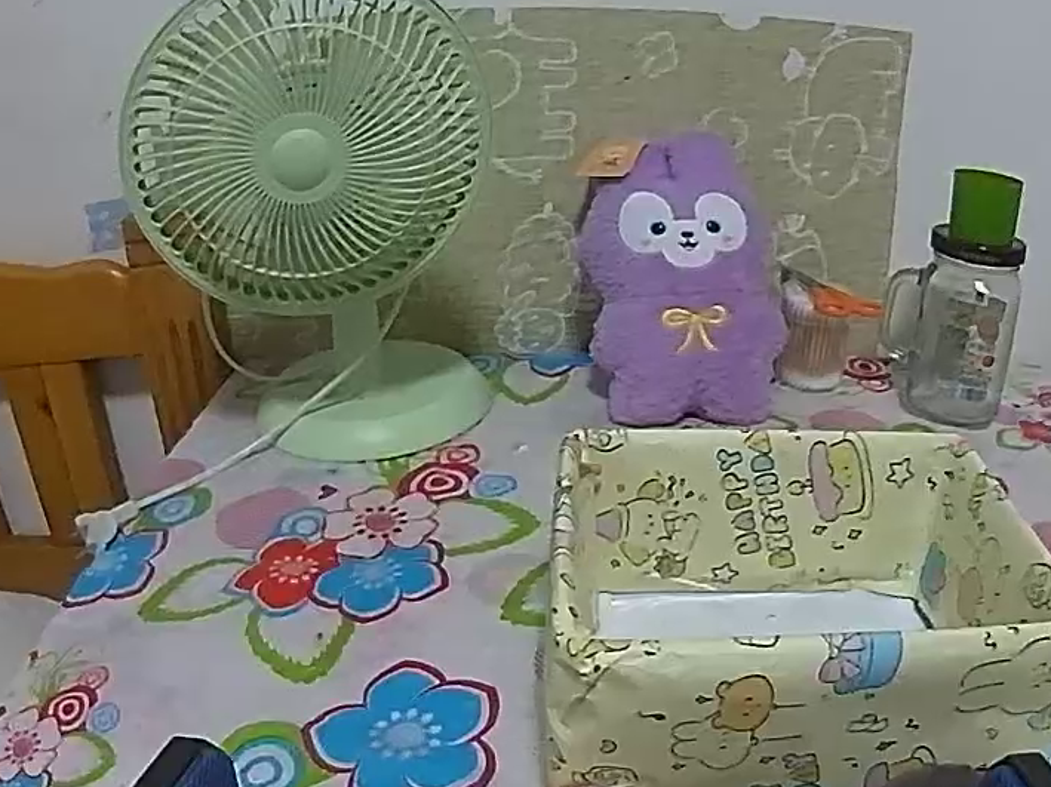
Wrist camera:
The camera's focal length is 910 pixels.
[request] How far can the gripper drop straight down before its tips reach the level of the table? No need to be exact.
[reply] 190 mm.
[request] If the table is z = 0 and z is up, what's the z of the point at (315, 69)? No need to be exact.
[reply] 257 mm.
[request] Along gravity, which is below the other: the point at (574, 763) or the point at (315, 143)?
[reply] The point at (574, 763).
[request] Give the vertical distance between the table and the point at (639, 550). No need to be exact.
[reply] 36 mm.
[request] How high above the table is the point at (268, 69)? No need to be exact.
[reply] 259 mm.
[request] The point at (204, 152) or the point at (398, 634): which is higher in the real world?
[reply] The point at (204, 152).
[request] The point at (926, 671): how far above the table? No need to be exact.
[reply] 84 mm.
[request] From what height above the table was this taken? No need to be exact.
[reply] 287 mm.
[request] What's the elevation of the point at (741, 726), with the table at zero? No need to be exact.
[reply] 63 mm.
